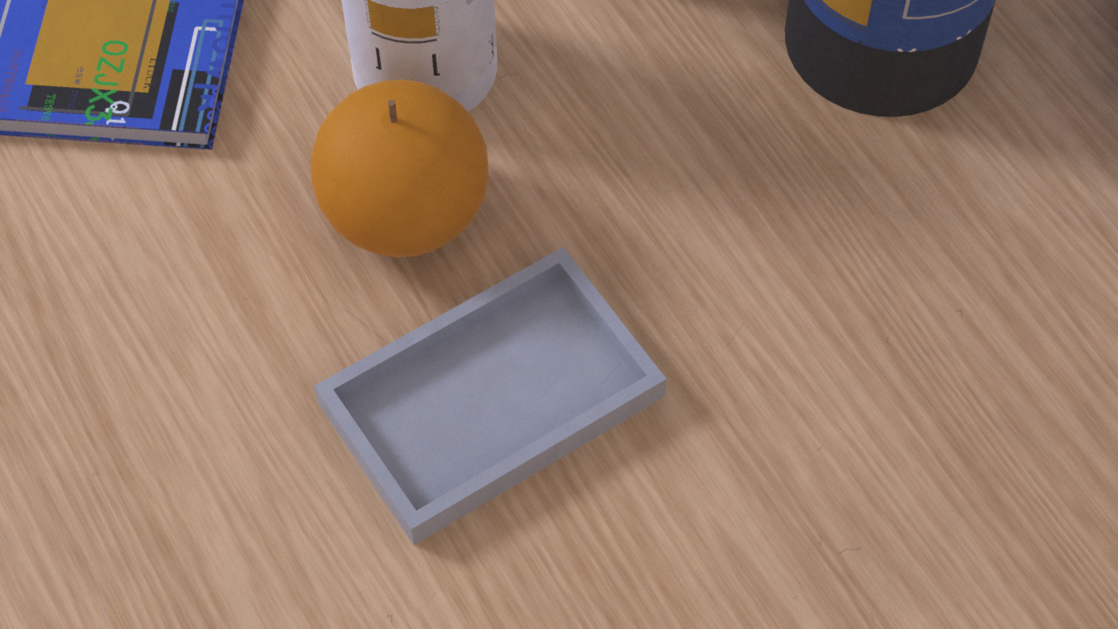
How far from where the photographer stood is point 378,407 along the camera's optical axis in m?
0.702

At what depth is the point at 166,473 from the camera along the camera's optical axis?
2.274 feet

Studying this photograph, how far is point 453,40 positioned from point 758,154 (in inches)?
4.85

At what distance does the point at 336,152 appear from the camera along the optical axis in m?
0.698

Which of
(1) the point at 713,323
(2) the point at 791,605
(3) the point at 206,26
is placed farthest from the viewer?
(3) the point at 206,26

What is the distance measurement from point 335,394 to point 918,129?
0.803 feet

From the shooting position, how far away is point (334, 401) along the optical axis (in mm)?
692

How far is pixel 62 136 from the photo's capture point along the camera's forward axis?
764 mm

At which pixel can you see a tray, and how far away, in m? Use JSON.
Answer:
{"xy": [489, 393], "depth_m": 0.705}

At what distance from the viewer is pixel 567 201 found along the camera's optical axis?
74.9cm

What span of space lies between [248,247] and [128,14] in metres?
0.113

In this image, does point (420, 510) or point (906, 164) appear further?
point (906, 164)

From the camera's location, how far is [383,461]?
0.692 meters

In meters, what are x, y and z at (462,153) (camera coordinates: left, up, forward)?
(0.033, 0.056, 0.701)

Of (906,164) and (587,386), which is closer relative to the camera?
(587,386)

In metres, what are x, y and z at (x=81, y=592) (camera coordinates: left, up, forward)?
(0.158, -0.092, 0.671)

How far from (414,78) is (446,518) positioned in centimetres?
16.9

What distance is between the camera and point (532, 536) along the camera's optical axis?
0.680 meters
